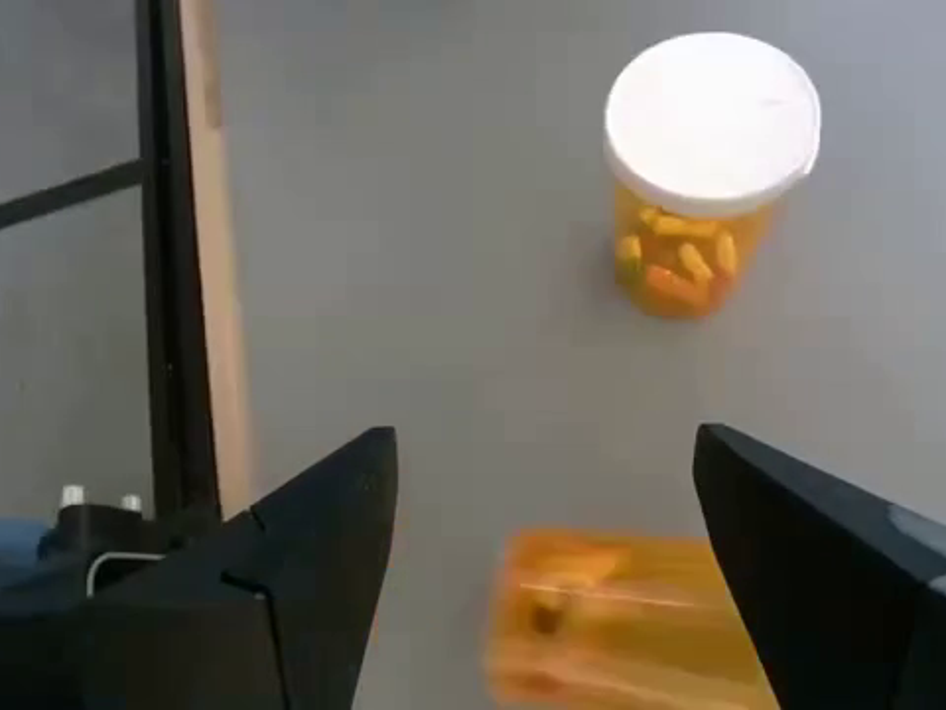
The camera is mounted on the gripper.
Query: To tow the upright bottle at [706, 158] further from the centre of the photo, which side of it should the rope be tied to, right or left?
Result: right
Query: Cropping slivers off the image's lower edge, which object is lost sooner, the tipped bottle at [613, 622] or the upright bottle at [706, 158]?
Result: the tipped bottle
